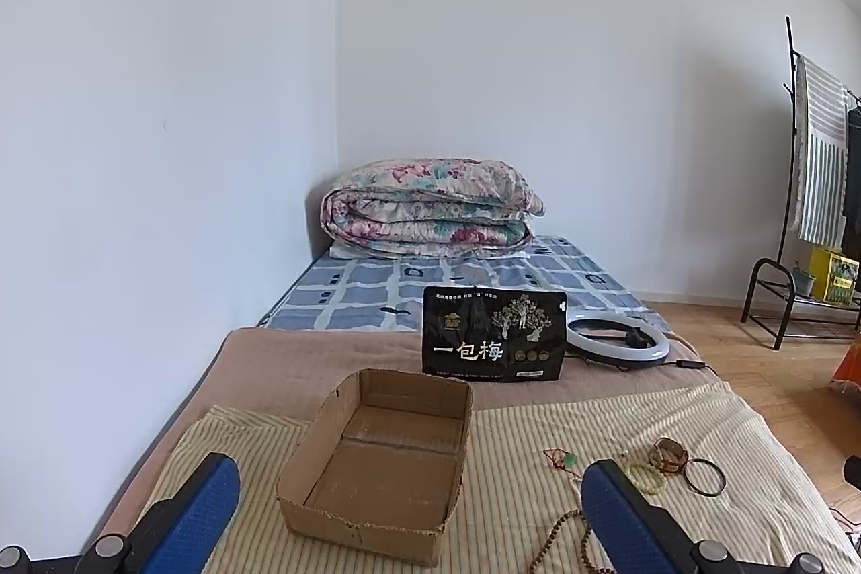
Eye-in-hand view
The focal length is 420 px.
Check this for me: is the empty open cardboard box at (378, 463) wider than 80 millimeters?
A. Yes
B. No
A. Yes

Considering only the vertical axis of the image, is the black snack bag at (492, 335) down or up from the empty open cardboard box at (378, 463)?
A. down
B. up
B. up

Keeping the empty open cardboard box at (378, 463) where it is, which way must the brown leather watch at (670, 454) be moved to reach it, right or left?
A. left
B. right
A. left

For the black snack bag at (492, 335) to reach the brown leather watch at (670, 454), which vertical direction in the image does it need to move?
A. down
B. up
A. down

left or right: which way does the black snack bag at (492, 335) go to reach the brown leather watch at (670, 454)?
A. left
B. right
B. right

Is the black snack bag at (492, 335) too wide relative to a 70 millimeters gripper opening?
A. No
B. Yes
B. Yes

